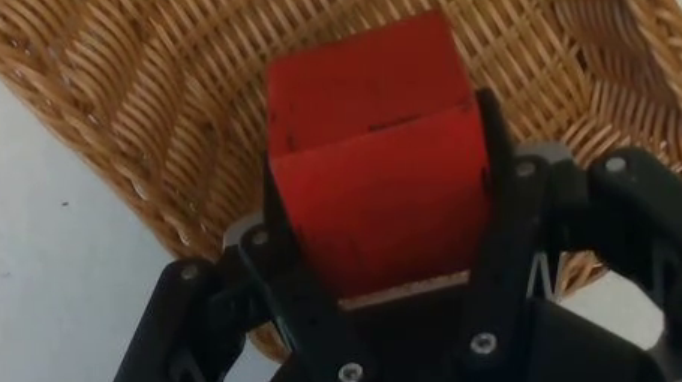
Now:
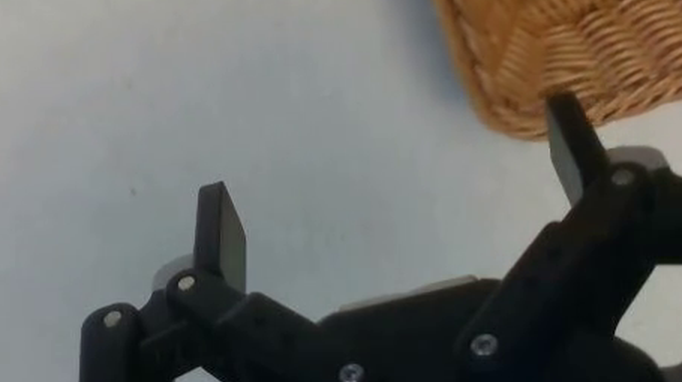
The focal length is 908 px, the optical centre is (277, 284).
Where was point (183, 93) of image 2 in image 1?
[17, 380]
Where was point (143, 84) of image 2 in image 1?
out of view
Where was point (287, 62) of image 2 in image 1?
[111, 334]
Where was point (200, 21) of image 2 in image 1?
[10, 315]
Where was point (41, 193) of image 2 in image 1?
out of view
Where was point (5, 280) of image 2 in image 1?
out of view
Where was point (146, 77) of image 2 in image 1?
out of view
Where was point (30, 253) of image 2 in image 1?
out of view
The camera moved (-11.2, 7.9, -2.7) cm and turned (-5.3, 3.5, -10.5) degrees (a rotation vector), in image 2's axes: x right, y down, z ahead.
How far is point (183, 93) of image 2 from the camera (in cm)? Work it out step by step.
Same point in image 1: (17, 380)
Lens distortion: small
Corrected for the turn = (17, 380) rotated by (5.3, -3.5, 10.5) degrees = (-49, 242)
Parallax in x = -49 - 183 = -232 px
Pixels from centre = -49 - 277 = -326 px
Depth = (focal length × move right - pixels from centre × move ahead) / parallax = (908 × (-11.2) - (-326) × (-2.7)) / (-232) = (-10169.6 - 880.2) / (-232) = -11049.8 / (-232) = 47.6 cm
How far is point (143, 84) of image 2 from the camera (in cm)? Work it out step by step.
Same point in image 1: out of view, so can't triangulate
Depth by eye ≈ 47.4 cm
